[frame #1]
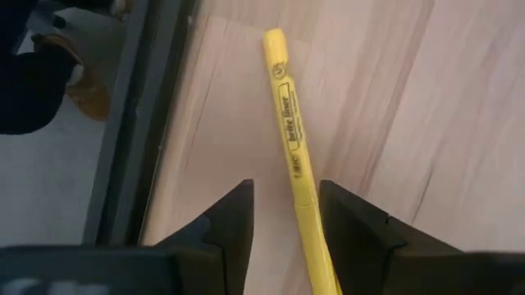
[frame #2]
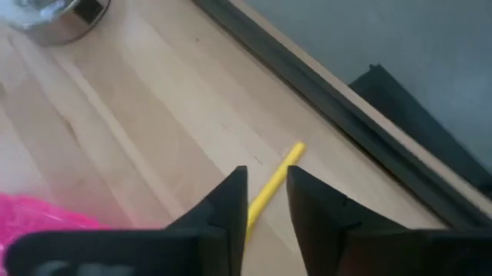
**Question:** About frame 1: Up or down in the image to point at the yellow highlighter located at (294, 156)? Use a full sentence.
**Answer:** To aim directly at the yellow highlighter located at (294, 156), the end effector must shift, in its own camera frame, up.

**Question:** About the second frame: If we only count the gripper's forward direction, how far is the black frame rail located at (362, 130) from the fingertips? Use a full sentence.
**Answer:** The remaining forward travel before the fingers are even with the black frame rail located at (362, 130) is 3.7 in.

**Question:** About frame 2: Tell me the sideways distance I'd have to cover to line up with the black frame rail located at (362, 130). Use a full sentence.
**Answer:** The horizontal offset in the image from the tool tip to the black frame rail located at (362, 130) is 3.3 in right.

